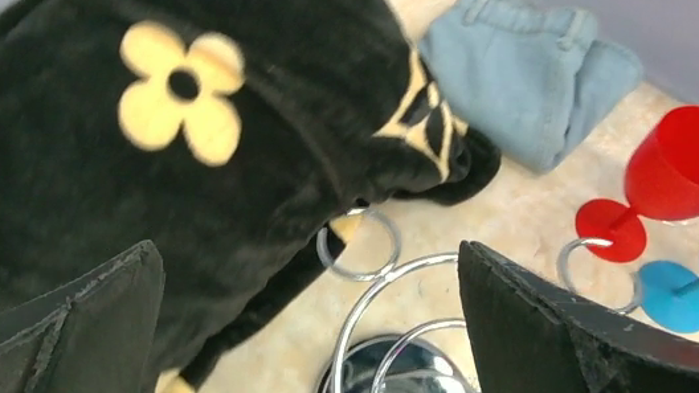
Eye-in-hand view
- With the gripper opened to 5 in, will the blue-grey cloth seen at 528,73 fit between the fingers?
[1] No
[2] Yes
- 1
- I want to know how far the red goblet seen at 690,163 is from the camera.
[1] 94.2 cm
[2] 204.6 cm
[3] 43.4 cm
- 3
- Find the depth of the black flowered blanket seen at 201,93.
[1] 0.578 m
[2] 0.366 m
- 2
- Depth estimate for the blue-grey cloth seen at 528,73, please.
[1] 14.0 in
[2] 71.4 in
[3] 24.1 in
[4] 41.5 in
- 3
